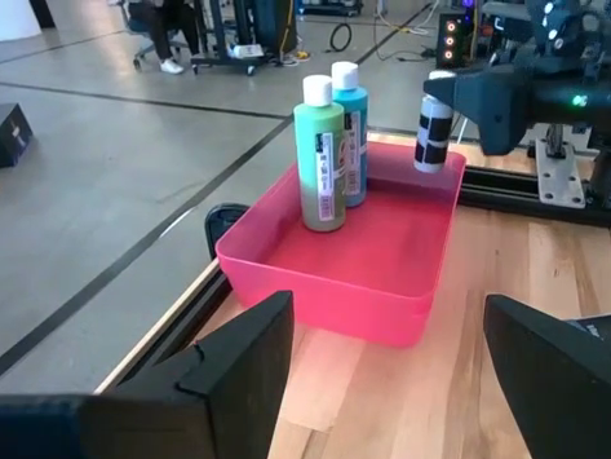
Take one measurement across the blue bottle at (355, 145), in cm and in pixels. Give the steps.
Actual span ≈ 16.0 cm
Edge pixels: (347, 62), (361, 203)
Apparent span = √((361 - 347)² + (203 - 62)²) = 142 px
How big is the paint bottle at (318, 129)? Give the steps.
Actual span ≈ 16.1 cm
Edge pixels: (317, 75), (320, 230)
Apparent span = √((320 - 317)² + (230 - 75)²) = 155 px
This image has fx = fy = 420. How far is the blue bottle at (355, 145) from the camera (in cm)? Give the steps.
Distance = focal length × actual span / apparent span = 420 × 16.0 / 142 = 47.3 cm
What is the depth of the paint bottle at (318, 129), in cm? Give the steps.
Distance = focal length × actual span / apparent span = 420 × 16.1 / 155 = 43.6 cm
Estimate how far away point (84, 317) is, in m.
1.488
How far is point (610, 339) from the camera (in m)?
0.293
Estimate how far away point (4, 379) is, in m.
1.286
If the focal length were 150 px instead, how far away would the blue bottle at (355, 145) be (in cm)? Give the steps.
Distance = focal length × actual span / apparent span = 150 × 16.0 / 142 = 16.9 cm
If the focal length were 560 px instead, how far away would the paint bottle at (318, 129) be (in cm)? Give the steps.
Distance = focal length × actual span / apparent span = 560 × 16.1 / 155 = 58.2 cm
